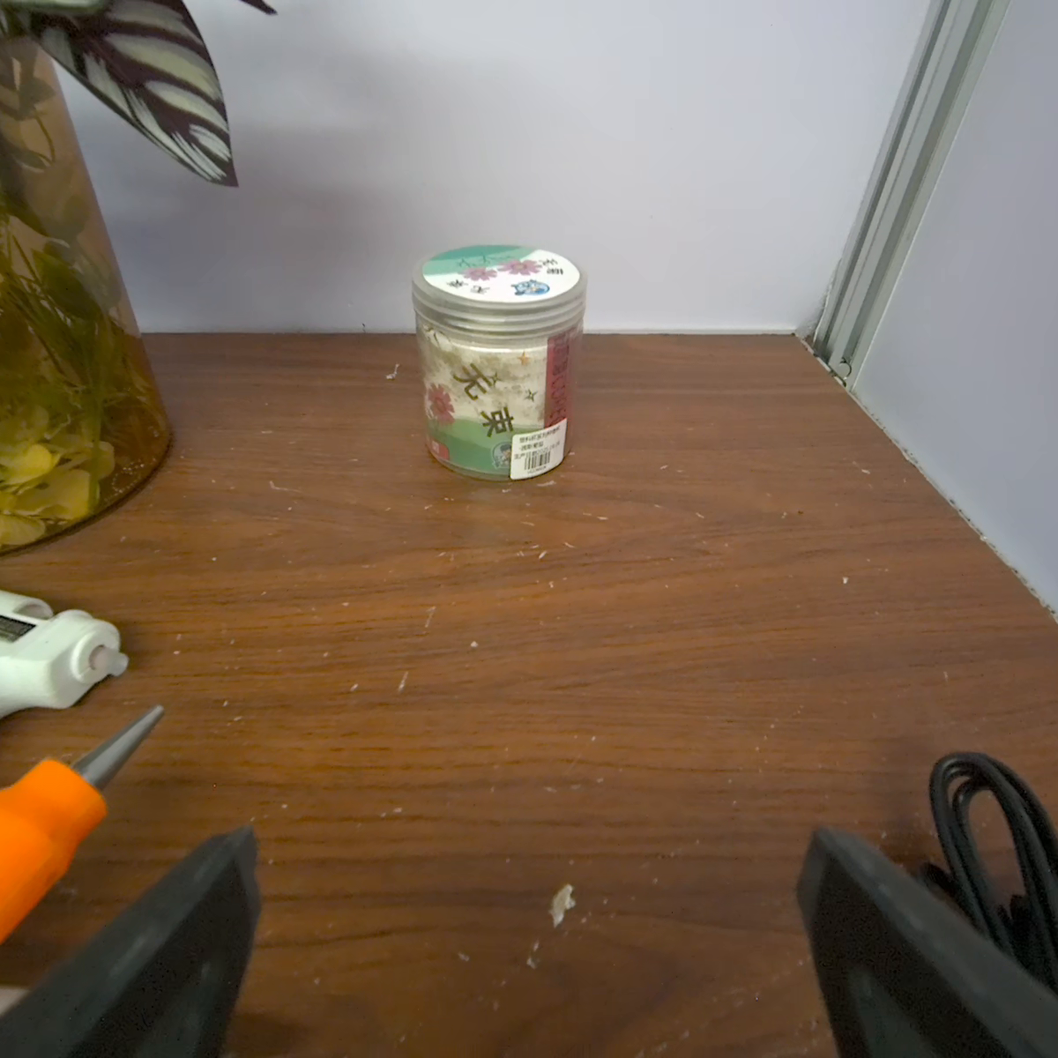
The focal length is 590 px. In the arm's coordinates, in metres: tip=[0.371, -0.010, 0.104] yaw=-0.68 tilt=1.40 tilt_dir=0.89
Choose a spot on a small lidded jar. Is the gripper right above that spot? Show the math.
Small lidded jar: pixel (497, 368)
Going straight down, the gripper lands at: (530, 1054)
Gap right in the picture ≈ -0.011 m
Gap up in the picture ≈ 0.221 m
Picture right, in the arm's axes = (cos(yaw), sin(yaw)) = (cos(-0.68), sin(-0.68)) = (0.778, -0.629)
Picture up, in the arm's axes = (-sin(yaw), cos(yaw)) = (0.629, 0.778)
Move = gap right × picture right + gap up × picture up = -0.011 × (0.778, -0.629) + 0.221 × (0.629, 0.778) = (0.130, 0.179) m
Target = tip + move = (0.371, -0.010) + (0.130, 0.179) = (0.501, 0.169) m
Length of the move = √(0.130² + 0.179²) = 0.221 m
Lined up (within 0.02 m)? 0.221 ≥ 0.02, so no
